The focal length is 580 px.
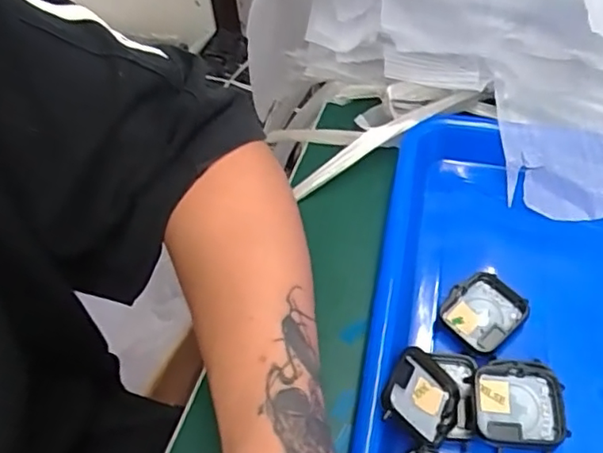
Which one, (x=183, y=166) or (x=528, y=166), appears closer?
(x=183, y=166)

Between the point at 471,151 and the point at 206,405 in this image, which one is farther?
the point at 471,151

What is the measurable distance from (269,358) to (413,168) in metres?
0.186

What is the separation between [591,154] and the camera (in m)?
0.348

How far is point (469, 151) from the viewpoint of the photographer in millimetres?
377

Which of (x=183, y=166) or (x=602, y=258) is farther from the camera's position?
(x=602, y=258)

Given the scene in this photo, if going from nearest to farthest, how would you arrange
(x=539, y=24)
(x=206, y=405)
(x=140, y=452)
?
(x=206, y=405)
(x=539, y=24)
(x=140, y=452)

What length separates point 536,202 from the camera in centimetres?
36.9

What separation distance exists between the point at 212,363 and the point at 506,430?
0.141 meters

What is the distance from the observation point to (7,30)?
0.270m

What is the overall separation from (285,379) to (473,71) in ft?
0.812

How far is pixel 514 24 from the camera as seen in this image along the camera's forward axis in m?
0.339

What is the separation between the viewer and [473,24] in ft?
1.132

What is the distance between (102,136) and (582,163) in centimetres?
27.6

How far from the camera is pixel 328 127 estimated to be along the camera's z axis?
15.96 inches

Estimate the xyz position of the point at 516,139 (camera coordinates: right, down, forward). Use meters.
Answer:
(0.138, -0.056, 0.365)

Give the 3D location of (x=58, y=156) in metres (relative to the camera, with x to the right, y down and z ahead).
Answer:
(-0.116, -0.033, 0.292)

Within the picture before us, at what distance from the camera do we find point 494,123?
0.370m

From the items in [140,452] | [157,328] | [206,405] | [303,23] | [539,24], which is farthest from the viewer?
[157,328]

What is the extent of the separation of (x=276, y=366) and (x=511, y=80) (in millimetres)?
252

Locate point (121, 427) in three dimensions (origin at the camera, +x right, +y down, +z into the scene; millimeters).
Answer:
(-150, 168, 502)

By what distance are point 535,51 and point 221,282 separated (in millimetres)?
233

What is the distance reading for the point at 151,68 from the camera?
31.2cm
